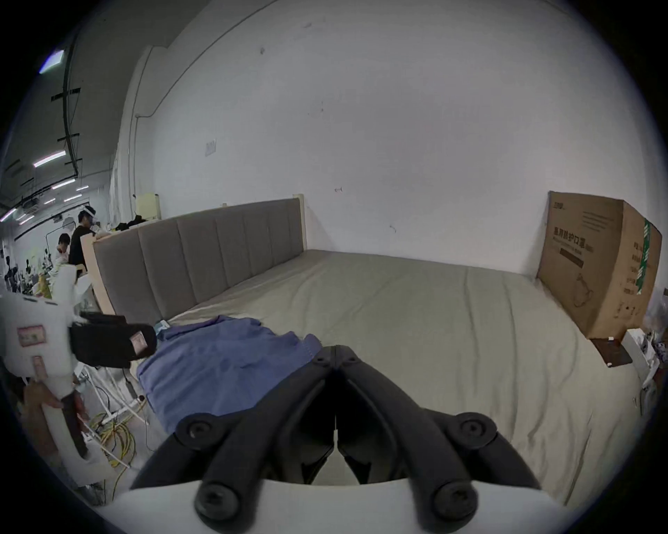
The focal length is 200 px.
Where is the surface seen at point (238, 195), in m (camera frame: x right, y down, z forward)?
(-0.826, -0.626, 1.518)

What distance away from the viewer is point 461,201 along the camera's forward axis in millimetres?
856

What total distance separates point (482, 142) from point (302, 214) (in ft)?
3.799

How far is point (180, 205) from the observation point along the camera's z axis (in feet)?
6.943

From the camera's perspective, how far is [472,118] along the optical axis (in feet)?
2.148

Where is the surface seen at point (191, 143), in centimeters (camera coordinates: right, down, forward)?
(-167.9, -146.4, 163.0)

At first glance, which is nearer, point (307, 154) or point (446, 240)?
point (446, 240)

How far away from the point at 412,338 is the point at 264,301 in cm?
51.5

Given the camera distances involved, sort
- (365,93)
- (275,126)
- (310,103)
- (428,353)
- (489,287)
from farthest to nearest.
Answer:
(275,126) > (310,103) > (365,93) > (489,287) > (428,353)

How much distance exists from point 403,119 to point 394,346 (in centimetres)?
108.7

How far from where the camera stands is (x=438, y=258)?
1.011 meters

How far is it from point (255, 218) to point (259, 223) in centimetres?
3.2

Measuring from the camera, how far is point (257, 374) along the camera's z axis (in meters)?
0.366

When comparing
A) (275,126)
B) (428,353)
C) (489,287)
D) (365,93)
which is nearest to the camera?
(428,353)

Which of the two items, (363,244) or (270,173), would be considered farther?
(270,173)

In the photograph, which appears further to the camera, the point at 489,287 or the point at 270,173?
the point at 270,173

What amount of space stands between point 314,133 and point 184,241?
0.988 m

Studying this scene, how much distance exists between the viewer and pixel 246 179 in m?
1.431

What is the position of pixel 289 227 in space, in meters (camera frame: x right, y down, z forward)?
(-0.265, -0.239, 1.157)

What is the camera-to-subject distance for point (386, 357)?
0.421 metres

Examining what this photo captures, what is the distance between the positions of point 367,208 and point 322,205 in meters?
0.297

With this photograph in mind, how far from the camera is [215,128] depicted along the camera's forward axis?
55.42 inches

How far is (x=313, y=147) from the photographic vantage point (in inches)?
43.55
